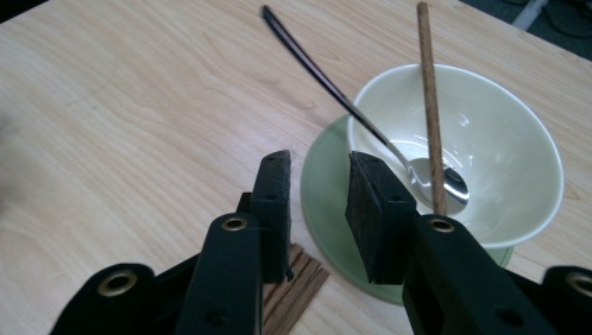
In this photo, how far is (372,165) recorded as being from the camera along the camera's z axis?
94 millimetres

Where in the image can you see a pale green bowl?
[489, 131]

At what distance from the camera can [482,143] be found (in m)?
0.214

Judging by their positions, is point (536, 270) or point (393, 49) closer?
point (536, 270)

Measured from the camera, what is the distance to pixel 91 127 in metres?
0.245

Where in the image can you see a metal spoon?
[324, 77]

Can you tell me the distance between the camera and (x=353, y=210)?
0.095 metres

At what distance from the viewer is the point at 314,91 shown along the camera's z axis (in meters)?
0.277

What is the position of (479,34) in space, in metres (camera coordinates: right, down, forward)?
(0.202, -0.146, 0.330)

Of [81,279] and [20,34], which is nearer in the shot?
[81,279]

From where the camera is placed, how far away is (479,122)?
0.211 meters

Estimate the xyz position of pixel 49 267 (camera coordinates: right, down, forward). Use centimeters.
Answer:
(-15.8, 6.5, 19.4)

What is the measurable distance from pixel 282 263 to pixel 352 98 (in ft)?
0.729

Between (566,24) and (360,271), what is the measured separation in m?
1.841

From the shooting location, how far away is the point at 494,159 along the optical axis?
8.19 inches

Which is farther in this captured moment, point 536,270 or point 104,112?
point 104,112

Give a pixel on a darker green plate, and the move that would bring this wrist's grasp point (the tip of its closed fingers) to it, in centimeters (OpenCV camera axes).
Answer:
(324, 231), offset (1.1, 3.8, 9.8)

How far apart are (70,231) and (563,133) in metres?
0.407

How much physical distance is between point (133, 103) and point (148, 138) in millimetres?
41

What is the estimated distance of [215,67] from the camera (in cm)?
28.3
